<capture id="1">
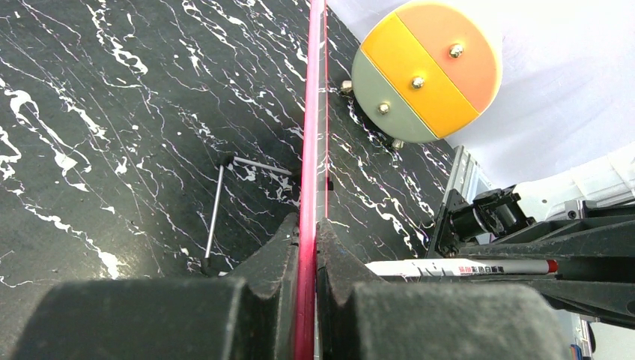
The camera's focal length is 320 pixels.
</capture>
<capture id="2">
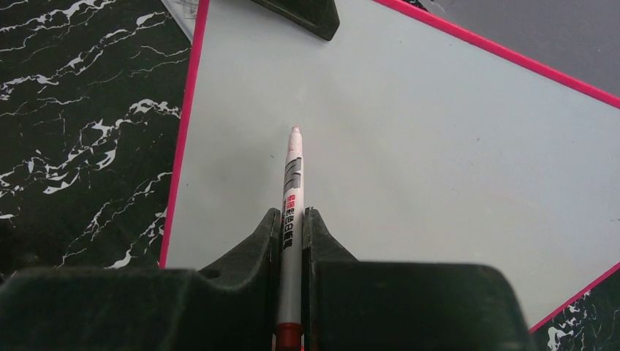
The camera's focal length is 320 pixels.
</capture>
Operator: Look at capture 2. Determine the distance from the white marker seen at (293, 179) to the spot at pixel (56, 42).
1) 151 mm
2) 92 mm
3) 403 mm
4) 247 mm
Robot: 3
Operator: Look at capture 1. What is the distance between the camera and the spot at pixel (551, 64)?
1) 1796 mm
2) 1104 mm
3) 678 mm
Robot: 3
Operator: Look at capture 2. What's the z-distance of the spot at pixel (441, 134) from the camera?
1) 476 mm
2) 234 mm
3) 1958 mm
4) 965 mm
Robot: 2
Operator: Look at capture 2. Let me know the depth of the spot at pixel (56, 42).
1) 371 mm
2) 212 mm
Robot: 1
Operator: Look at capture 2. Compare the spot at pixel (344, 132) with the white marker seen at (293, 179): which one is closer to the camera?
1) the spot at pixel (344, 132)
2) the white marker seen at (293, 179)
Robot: 2
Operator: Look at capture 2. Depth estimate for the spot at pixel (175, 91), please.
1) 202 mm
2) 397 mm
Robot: 2
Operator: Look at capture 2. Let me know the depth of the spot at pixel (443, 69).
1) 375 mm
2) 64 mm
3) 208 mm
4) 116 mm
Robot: 3
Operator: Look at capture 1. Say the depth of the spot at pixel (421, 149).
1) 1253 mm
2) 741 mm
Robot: 2
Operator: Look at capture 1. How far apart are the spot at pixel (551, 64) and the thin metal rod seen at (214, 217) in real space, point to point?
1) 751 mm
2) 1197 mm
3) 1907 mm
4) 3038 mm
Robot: 1
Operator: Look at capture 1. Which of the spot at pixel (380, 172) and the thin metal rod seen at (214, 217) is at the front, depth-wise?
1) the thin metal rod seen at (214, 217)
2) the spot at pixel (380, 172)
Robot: 1
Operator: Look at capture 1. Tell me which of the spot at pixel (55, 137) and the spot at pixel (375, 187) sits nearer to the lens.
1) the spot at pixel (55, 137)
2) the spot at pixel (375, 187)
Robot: 1
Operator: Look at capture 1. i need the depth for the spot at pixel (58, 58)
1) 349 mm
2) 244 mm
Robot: 1
